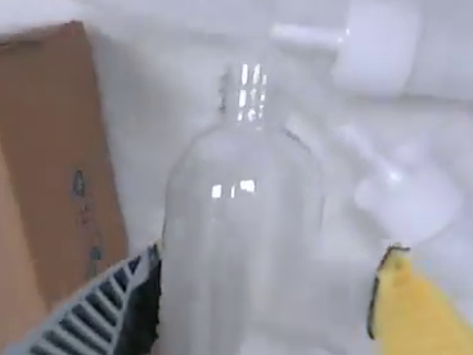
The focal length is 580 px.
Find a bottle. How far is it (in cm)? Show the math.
Pixel: (392, 54)
Endpoints: (386, 97), (404, 2)
Span in pixels = √((404 − 386)² + (97 − 2)²) = 97 px
True span ≈ 2.3 cm
Depth = focal length × true span / span in pixels = 580 × 2.3 / 97 = 13.8 cm
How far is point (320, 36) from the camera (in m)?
0.16
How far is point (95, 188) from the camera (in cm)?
17.2
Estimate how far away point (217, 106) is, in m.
0.17
